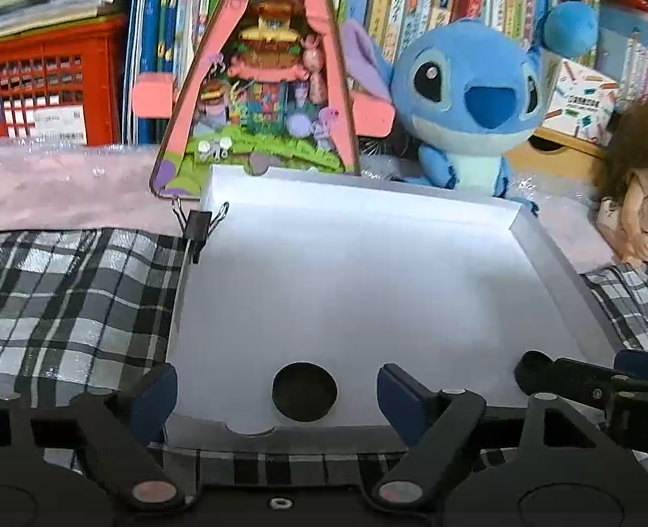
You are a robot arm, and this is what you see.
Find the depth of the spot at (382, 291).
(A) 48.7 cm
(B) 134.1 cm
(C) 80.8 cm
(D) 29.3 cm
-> D
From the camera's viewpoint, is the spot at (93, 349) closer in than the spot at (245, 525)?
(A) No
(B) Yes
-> A
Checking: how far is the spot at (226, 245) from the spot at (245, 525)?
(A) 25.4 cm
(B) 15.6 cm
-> A
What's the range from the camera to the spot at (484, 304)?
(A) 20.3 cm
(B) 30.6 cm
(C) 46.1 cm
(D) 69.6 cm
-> B
